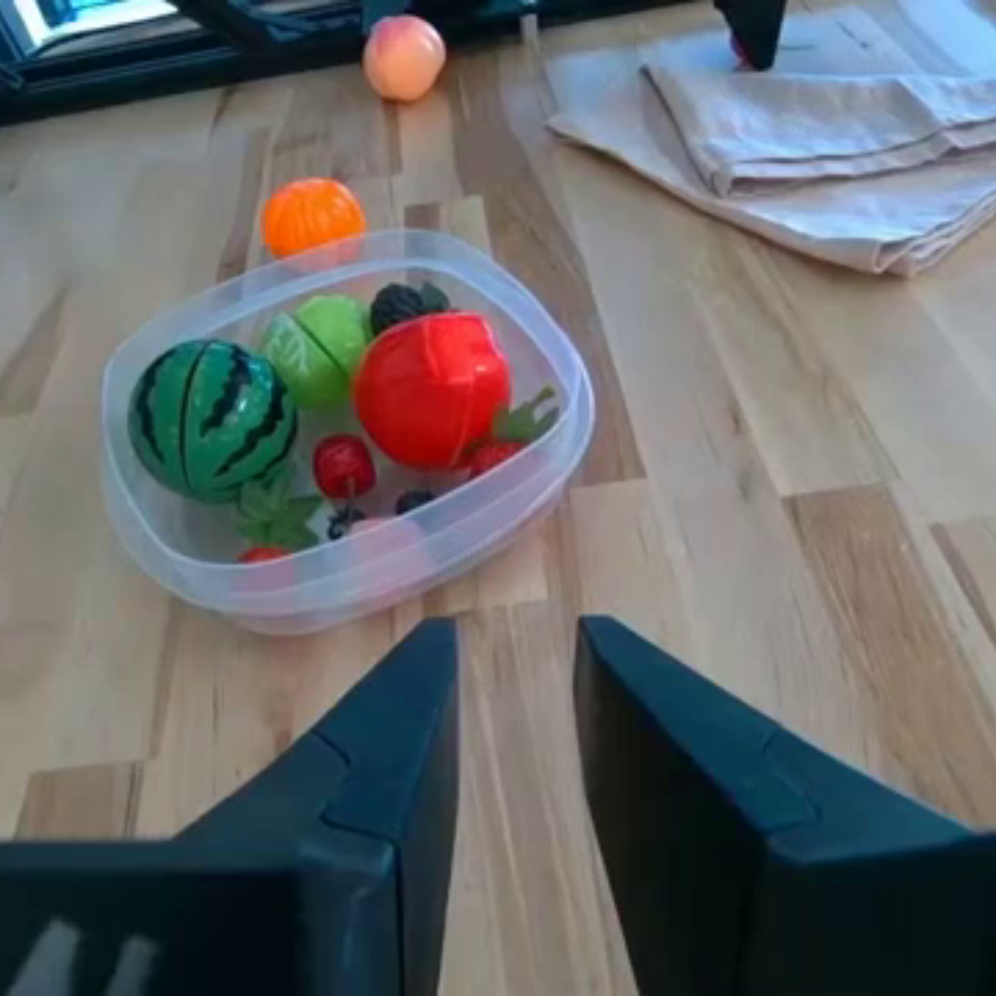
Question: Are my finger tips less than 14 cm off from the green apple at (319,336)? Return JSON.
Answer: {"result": false}

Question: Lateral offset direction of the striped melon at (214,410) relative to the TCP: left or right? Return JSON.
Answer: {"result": "left"}

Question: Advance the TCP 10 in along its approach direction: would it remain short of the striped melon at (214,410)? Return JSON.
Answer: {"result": false}

